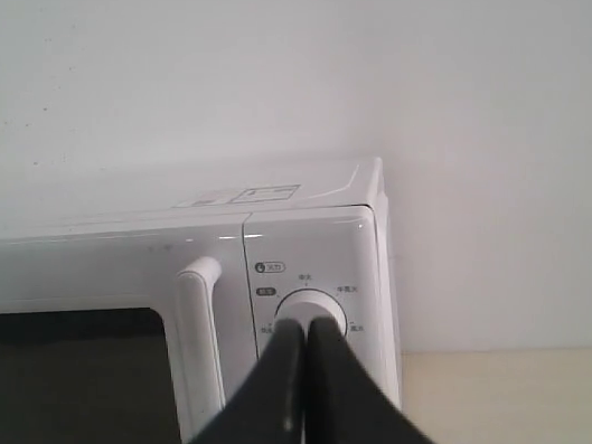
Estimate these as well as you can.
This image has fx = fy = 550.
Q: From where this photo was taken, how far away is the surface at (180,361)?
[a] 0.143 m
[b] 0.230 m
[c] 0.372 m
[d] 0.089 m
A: [c] 0.372 m
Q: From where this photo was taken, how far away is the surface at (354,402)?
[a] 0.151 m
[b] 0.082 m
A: [b] 0.082 m
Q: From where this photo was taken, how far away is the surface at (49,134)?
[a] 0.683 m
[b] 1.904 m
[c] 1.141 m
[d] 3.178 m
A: [a] 0.683 m
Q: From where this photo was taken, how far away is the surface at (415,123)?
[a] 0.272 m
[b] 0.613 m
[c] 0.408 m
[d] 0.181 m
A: [b] 0.613 m
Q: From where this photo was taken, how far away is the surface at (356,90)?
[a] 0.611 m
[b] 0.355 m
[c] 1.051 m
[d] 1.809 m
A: [a] 0.611 m
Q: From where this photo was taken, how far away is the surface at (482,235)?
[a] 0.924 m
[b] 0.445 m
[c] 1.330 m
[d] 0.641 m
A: [d] 0.641 m
